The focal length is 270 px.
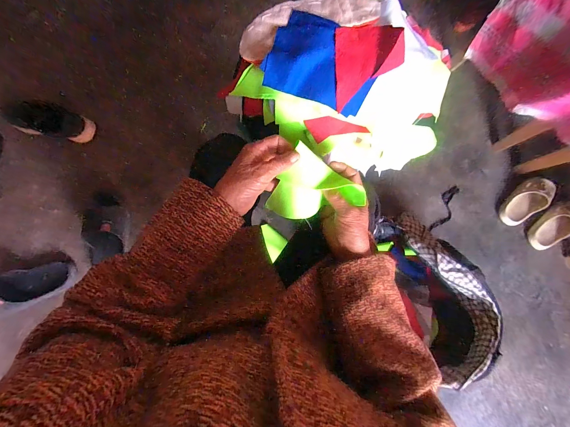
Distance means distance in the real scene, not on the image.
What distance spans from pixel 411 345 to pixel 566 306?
0.917 metres

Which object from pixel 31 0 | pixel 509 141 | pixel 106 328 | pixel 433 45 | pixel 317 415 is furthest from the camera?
pixel 31 0

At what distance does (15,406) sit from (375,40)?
492 millimetres

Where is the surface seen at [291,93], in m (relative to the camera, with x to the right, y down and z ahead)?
(0.010, -0.176, 0.388)

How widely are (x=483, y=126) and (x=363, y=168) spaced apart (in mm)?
778

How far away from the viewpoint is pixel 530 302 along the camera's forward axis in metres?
0.852

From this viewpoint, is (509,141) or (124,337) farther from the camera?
(509,141)

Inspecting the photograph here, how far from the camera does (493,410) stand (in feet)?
2.594

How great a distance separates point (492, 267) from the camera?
88.3 cm

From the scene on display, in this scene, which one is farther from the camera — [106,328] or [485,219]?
[485,219]

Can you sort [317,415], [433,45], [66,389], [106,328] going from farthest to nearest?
[433,45]
[106,328]
[317,415]
[66,389]

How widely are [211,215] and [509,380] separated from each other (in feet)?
3.444

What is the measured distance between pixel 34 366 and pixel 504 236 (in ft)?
3.783

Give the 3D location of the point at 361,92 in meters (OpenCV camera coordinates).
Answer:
(0.112, -0.178, 0.389)

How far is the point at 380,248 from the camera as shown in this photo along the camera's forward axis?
2.731 ft

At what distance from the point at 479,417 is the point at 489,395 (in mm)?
72

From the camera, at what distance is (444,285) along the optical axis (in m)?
0.739

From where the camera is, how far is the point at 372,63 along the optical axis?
14.73 inches

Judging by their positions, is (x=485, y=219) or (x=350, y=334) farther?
(x=485, y=219)

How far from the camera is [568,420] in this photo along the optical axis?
0.805m

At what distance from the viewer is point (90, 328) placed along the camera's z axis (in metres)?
0.235

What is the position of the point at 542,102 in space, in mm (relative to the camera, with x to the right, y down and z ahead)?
(683, -295, 706)

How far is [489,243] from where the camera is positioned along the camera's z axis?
0.899 metres
